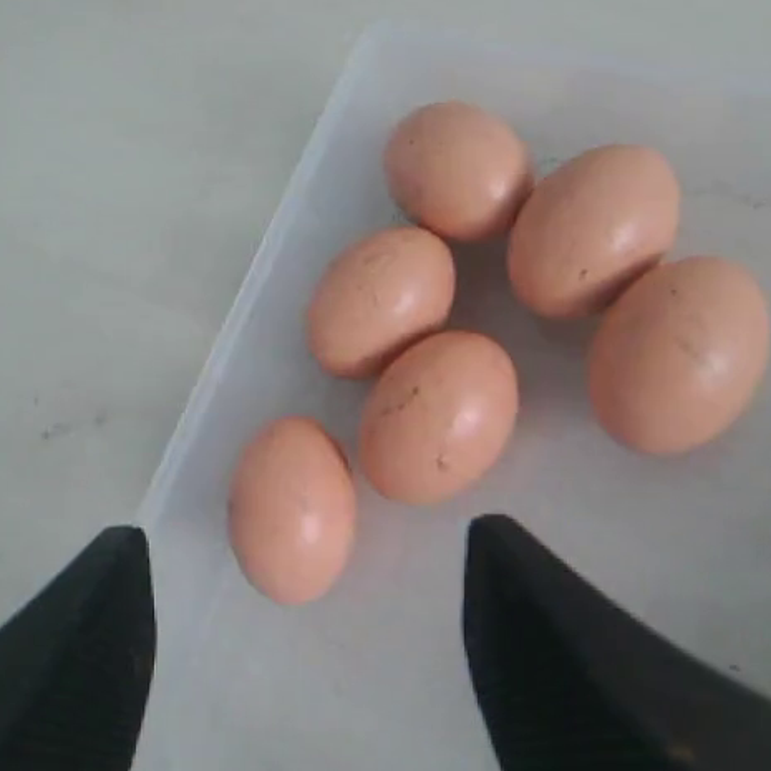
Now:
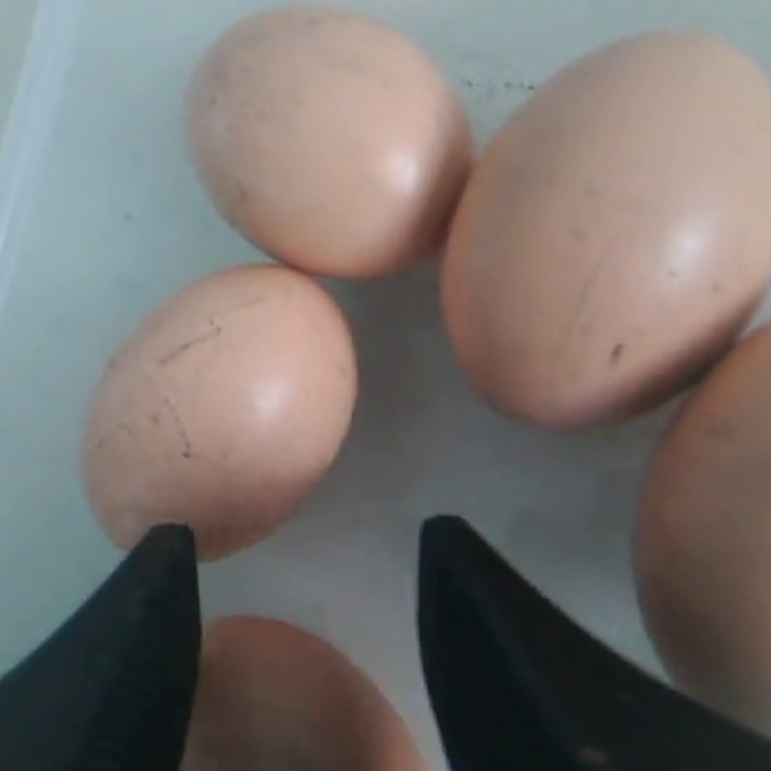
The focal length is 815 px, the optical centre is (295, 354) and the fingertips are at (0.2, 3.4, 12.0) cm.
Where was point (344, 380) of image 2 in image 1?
[450, 285]
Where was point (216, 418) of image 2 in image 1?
[389, 290]
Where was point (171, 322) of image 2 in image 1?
[370, 245]
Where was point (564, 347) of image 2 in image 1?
[559, 270]
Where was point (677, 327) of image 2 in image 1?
[613, 265]
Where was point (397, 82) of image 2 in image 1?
[503, 145]
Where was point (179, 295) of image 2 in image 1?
[373, 235]
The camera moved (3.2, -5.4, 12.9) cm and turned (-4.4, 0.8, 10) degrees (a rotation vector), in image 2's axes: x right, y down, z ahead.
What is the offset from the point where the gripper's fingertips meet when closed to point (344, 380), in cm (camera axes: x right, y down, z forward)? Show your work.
In image 1: (450, 285)
Lens distortion: small
Corrected for the turn = (450, 285) rotated by (4.4, -0.8, -10) degrees = (420, 197)
Parallax in y = 197 - 380 = -183 px
Pixels from centre = 197 - 354 = -157 px
Depth = (focal length * move down - pixels from centre * move ahead) / parallax = (815 * (-5.4) - (-157) * 12.9) / (-183) = (-4401 - (-2025.3)) / (-183) = -2375.7 / (-183) = 13.0 cm
Right of the camera = (x - centre x) * depth / focal length = (344 - 295) * 13.0 / 815 = 0.8 cm
Down from the camera = (y - centre y) * depth / focal length = (380 - 354) * 13.0 / 815 = 0.4 cm
From the fingertips = (right, down, depth) - fingertips = (0.8, 0.4, 13.0) - (0.2, 3.4, 12.0) = (0.6, -3.0, 1.0) cm
Between the fingers? no
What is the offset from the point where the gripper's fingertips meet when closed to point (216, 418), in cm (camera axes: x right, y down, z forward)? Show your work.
In image 1: (389, 290)
Lens distortion: small
Corrected for the turn = (389, 290) rotated by (4.4, -0.8, -10) degrees = (360, 212)
Parallax in y = 212 - 418 = -206 px
Pixels from centre = 212 - 354 = -142 px
Depth = (focal length * move down - pixels from centre * move ahead) / parallax = (815 * (-5.4) - (-142) * 12.9) / (-206) = (-4401 - (-1831.8)) / (-206) = -2569.2 / (-206) = 12.5 cm
Right of the camera = (x - centre x) * depth / focal length = (216 - 295) * 12.5 / 815 = -1.2 cm
Down from the camera = (y - centre y) * depth / focal length = (418 - 354) * 12.5 / 815 = 1.0 cm
From the fingertips = (right, down, depth) - fingertips = (-1.2, 1.0, 12.5) - (0.2, 3.4, 12.0) = (-1.4, -2.4, 0.5) cm
Between the fingers? no
